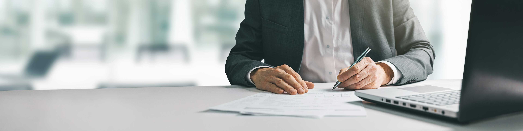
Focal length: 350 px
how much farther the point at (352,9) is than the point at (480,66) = 32in.
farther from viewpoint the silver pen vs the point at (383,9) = The point at (383,9).
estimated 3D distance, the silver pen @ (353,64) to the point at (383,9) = 18in.
